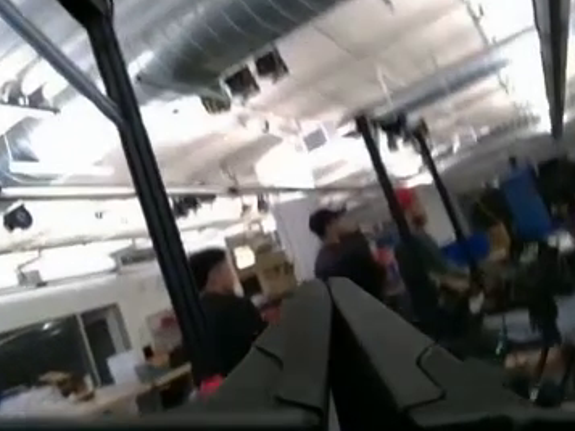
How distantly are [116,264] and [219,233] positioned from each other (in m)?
0.99

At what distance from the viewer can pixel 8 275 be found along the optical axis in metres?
4.13

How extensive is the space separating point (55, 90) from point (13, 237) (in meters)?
1.94

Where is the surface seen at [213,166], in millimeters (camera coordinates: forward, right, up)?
(4445, -631, 420)

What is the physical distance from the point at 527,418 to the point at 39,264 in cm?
471.6

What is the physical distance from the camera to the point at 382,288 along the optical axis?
2.51 meters

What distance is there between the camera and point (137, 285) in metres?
4.66

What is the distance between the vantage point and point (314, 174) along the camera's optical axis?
473.7 cm

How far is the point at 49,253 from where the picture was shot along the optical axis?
14.217ft

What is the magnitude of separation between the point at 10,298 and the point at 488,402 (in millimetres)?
4653

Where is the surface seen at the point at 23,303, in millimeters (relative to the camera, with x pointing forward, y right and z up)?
(4138, -2105, -698)

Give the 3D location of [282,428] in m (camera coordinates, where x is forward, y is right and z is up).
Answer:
(0.034, 0.000, -0.014)

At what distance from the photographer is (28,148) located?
2.97 meters

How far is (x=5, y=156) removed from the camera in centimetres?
297.4

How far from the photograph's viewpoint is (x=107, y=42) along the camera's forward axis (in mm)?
743

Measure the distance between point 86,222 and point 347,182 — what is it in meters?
2.32

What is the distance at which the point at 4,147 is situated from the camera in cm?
296.3

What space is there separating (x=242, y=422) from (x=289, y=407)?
2.3cm
